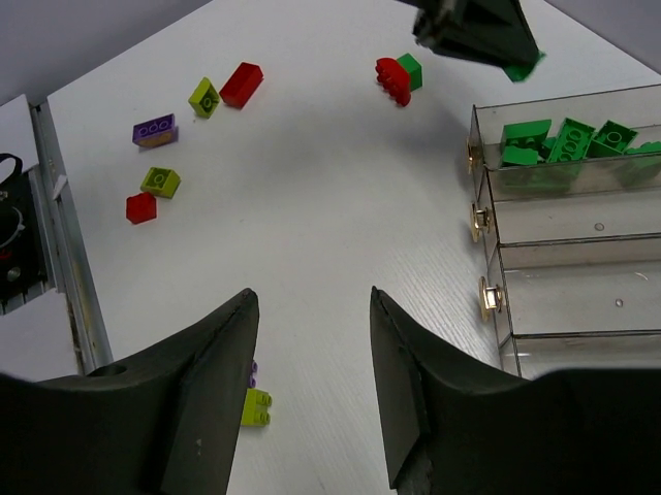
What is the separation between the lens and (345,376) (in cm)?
39.2

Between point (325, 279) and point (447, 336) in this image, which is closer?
point (447, 336)

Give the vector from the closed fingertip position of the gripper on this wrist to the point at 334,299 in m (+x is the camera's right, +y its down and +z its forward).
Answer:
(0.010, 0.032, 0.279)

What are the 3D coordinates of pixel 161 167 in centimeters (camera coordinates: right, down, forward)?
(-23.8, -12.1, 56.5)

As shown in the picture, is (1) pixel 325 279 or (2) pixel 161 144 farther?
(2) pixel 161 144

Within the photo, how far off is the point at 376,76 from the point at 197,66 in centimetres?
29.7

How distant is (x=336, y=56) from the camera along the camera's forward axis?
581 millimetres

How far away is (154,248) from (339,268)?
0.243 meters

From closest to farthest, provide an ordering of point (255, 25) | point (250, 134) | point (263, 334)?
point (263, 334) < point (250, 134) < point (255, 25)

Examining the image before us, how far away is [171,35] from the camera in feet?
2.280

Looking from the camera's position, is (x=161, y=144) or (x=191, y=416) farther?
(x=161, y=144)

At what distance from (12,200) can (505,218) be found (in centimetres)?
67.4

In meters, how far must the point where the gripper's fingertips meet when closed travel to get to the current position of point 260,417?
0.268

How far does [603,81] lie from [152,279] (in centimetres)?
58.4

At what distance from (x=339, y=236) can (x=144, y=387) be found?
0.401 m

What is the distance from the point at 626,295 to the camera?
1.207 feet

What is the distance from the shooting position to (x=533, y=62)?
328mm

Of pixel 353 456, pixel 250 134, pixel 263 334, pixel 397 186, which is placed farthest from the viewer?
pixel 250 134

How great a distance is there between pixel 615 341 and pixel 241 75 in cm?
54.7

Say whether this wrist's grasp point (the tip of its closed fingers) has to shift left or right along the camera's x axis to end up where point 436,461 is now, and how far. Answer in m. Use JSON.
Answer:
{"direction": "right", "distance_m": 0.023}

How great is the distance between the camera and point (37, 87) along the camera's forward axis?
72.0 cm

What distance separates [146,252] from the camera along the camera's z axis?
510 mm

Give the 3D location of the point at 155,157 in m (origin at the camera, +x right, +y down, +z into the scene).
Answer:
(-0.252, -0.138, 0.577)

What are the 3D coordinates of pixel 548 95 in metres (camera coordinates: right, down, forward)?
(0.258, -0.188, 0.474)

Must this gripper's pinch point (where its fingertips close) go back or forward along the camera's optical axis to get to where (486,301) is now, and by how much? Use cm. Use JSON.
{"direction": "forward", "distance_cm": 20.4}

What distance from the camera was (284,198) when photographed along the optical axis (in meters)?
0.496

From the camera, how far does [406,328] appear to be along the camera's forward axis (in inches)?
4.11
